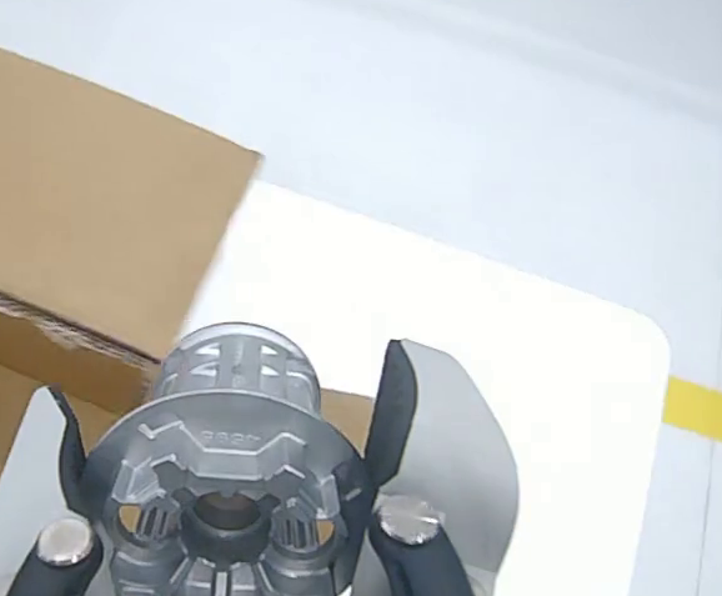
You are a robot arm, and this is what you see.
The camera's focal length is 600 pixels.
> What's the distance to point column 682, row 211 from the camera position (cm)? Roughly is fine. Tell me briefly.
It's roughly 142 cm from the lens.
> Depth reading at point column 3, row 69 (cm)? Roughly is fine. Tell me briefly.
Looks like 30 cm.
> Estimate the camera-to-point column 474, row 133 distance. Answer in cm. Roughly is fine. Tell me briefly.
It's roughly 138 cm from the lens.
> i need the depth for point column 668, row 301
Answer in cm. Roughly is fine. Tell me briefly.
Approximately 130 cm.
